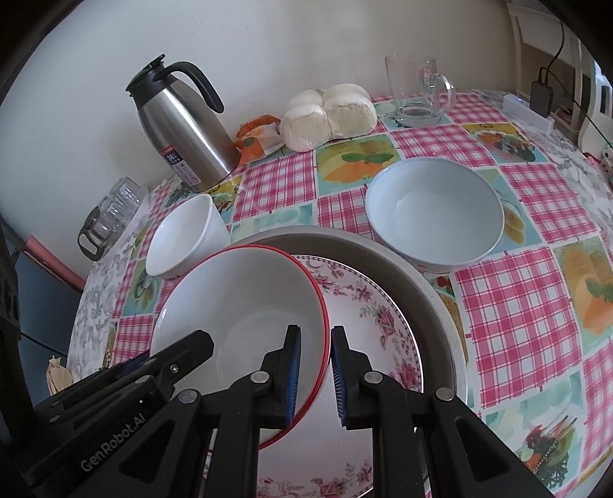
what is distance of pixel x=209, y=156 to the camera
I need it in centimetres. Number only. 35.7
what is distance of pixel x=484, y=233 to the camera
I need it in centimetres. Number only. 14.4
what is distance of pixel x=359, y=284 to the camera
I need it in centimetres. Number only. 15.2
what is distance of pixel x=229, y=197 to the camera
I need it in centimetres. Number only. 35.1
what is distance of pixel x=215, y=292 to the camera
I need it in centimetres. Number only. 15.2
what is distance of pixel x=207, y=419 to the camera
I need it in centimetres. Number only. 6.2
